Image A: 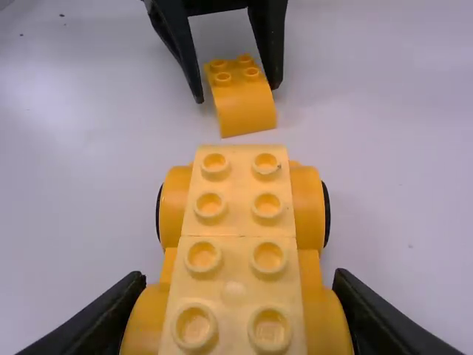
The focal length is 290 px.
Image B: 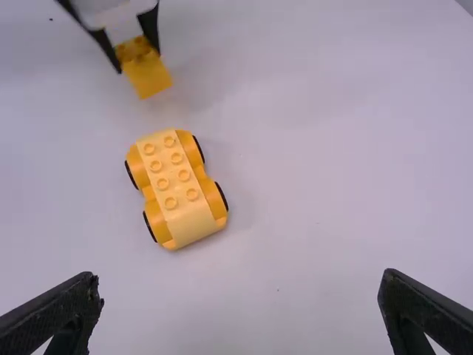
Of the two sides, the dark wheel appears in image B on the left.
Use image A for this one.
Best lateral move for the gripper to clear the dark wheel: left.
